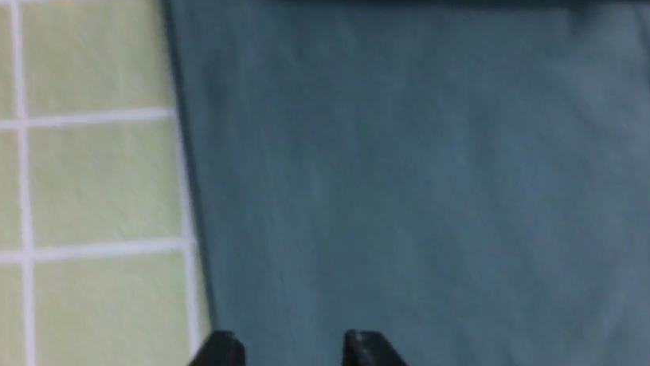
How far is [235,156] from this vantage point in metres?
0.216

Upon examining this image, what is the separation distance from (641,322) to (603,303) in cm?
1.2

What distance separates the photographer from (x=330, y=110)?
22.0 cm

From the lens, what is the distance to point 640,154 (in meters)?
0.222

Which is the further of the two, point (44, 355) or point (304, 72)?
point (304, 72)

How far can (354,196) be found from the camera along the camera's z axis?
21.5 centimetres

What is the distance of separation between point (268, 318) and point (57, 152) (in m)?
0.081

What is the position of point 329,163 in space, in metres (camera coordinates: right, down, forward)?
(0.001, -0.006, 0.217)

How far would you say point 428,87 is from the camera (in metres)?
0.223

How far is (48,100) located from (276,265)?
0.087 meters

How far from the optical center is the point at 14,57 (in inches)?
8.65

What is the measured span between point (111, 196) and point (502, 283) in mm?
118

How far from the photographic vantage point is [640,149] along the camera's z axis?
0.222m

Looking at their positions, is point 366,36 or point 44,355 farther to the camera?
point 366,36

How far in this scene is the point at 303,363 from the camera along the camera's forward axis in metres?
0.204

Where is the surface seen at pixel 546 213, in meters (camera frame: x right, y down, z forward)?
(0.065, 0.009, 0.215)

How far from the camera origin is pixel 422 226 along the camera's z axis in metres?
0.214

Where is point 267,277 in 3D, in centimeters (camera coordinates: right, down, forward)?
(-1.7, 2.8, 20.9)

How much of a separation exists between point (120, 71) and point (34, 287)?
0.070 meters

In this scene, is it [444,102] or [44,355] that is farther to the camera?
[444,102]

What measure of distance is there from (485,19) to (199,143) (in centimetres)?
9.6
